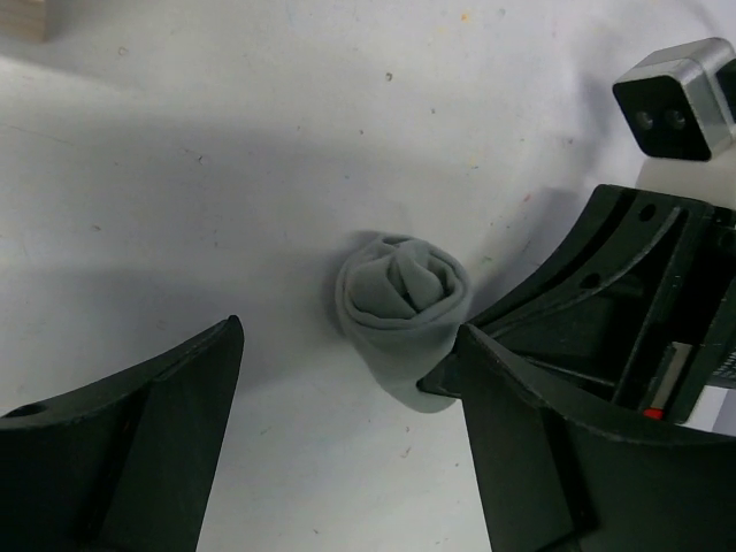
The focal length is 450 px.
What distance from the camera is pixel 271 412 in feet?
0.592

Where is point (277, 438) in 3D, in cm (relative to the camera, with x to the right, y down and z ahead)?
(-3.7, 6.6, 18.6)

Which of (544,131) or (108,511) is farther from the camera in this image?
(544,131)

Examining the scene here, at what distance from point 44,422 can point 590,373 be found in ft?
0.611

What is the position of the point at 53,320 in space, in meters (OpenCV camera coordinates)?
(-0.090, 0.012, 0.128)

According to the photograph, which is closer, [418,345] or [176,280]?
[176,280]

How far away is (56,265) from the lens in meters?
0.125

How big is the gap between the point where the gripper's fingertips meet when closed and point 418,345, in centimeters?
3.3

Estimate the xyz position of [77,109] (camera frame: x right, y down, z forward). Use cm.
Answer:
(-7.6, -4.5, 11.7)

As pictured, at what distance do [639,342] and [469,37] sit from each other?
0.458 ft

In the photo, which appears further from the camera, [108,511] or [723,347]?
[723,347]

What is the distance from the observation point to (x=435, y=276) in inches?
6.70

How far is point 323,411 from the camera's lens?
0.641 ft

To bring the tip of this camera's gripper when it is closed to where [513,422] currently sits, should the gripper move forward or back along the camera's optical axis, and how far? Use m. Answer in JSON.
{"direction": "back", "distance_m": 0.056}

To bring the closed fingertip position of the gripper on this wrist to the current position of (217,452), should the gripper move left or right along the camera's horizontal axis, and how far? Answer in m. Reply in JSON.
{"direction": "left", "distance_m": 0.036}

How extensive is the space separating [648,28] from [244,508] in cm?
31.8

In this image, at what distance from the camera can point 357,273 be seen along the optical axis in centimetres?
16.9

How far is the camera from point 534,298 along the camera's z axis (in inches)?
7.68

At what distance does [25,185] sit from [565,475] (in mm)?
139

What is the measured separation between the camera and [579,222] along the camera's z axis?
0.205 meters

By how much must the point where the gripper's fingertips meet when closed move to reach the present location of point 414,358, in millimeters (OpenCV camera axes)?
(25, 13, 25)

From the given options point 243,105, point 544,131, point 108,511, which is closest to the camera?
point 108,511

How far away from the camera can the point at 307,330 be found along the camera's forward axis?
17.8 cm

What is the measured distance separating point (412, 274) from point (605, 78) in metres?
0.170

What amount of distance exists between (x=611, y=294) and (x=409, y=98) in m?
0.112

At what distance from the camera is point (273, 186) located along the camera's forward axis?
0.503 ft

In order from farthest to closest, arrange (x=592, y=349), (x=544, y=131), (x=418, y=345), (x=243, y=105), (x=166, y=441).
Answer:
(x=544, y=131) > (x=592, y=349) > (x=418, y=345) > (x=243, y=105) > (x=166, y=441)
